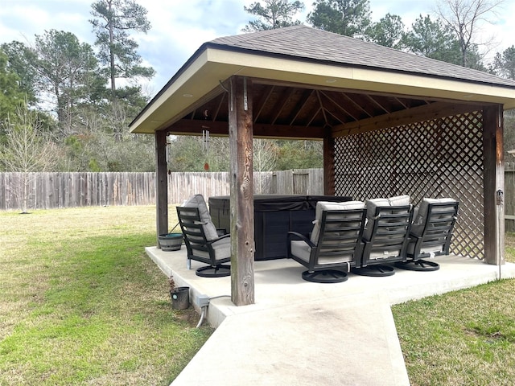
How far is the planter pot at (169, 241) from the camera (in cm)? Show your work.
Edge pixels: (158, 241), (183, 241)
Real size ≈ 41.6 cm
Size in pixels = 183 - 158 = 25 px
Focal length ≈ 380 px
Depth = focal length × real size / size in pixels = 380 × 41.6 / 25 = 632.3 cm
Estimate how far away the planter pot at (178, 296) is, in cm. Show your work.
Edge pixels: (180, 286), (180, 310)
Real size ≈ 24.2 cm
Size in pixels = 310 - 286 = 24 px
Depth = focal length × real size / size in pixels = 380 × 24.2 / 24 = 383.2 cm
